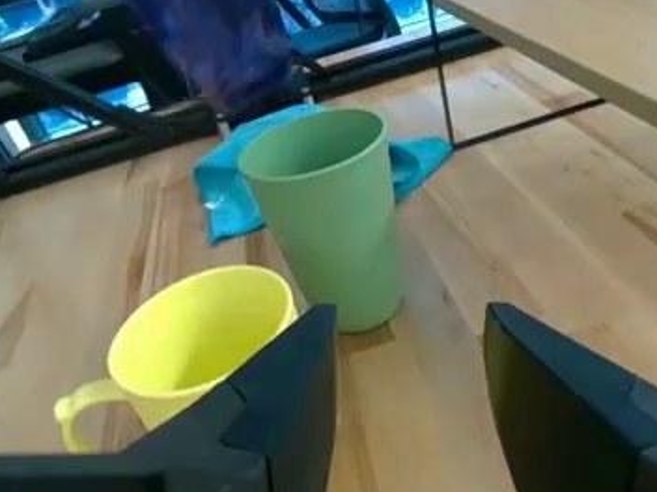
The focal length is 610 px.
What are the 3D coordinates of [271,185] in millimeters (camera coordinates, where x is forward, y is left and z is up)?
(317, 29, 32)

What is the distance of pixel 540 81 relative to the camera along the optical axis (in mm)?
647

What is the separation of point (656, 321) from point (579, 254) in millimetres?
76

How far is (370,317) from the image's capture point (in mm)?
379

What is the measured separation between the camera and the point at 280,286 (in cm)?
29.1

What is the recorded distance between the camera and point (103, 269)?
0.546m

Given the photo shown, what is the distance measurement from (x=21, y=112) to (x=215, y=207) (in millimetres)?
613

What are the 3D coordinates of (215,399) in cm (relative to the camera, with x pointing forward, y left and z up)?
(7.0, 1.3, -1.7)

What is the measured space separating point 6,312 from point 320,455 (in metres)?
0.522

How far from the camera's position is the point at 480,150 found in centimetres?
54.8

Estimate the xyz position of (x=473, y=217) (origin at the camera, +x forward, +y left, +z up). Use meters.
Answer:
(0.462, -0.112, 0.022)

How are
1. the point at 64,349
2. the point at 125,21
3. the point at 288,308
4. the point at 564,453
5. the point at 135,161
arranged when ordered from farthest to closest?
the point at 125,21 → the point at 135,161 → the point at 64,349 → the point at 288,308 → the point at 564,453

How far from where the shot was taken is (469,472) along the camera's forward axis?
0.944ft

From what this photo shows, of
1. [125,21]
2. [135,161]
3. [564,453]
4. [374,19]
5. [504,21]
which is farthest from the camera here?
[374,19]

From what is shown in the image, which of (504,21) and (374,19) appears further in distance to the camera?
(374,19)

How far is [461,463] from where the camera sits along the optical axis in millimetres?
292

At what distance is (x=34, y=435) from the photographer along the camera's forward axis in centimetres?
39.1

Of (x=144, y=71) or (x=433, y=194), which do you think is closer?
(x=433, y=194)

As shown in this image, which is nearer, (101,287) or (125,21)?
(101,287)

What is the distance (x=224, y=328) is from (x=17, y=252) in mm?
395

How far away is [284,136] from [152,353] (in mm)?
152

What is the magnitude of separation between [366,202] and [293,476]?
10.50 inches

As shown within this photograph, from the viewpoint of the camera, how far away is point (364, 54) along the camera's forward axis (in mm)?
837
